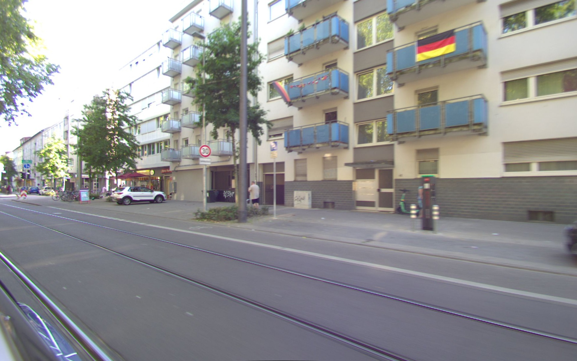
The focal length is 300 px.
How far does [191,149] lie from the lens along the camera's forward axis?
83.4 ft

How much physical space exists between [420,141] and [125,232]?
42.2ft

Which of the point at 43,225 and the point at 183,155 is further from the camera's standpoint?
the point at 183,155

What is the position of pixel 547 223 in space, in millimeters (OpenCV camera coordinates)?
(9489, 1543, 10808)

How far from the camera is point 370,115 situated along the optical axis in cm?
1592

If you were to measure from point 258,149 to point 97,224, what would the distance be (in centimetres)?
1169

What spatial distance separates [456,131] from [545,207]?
406cm

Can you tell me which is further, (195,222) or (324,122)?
(324,122)

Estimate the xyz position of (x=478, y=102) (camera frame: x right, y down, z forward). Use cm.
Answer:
(738, -285, 1139)

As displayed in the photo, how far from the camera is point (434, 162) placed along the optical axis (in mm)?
13828

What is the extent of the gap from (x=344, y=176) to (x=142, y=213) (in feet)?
40.2

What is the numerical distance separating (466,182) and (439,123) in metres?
2.82

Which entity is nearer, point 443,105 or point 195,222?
point 443,105

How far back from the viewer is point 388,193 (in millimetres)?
15327

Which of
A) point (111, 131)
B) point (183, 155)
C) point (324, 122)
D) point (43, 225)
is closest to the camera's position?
point (43, 225)

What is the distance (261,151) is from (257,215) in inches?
288

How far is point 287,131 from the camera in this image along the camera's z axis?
59.6 feet

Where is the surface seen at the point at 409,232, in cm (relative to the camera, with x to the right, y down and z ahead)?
(401, 166, 958)

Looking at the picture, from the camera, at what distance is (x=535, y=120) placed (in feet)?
37.0

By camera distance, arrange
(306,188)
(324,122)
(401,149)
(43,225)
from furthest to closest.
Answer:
(306,188), (324,122), (401,149), (43,225)

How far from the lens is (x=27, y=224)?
12248 mm

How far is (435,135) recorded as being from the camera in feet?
43.1

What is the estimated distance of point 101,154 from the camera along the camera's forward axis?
28.2 m
